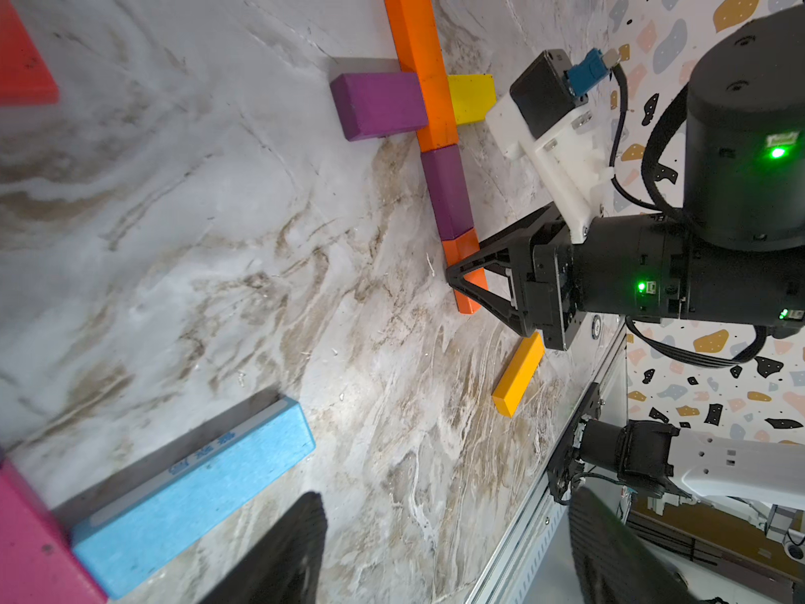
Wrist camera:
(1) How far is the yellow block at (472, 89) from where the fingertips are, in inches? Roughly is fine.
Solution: Roughly 11 inches.
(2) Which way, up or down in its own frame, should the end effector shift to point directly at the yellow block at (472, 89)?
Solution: Up.
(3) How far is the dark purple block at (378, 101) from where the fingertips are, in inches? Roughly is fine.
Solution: Roughly 8 inches.
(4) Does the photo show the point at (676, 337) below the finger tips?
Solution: No.
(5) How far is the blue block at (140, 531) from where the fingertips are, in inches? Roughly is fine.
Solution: Roughly 5 inches.
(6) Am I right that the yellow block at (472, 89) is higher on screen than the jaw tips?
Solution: Yes.
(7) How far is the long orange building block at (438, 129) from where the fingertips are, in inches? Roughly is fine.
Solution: Roughly 9 inches.
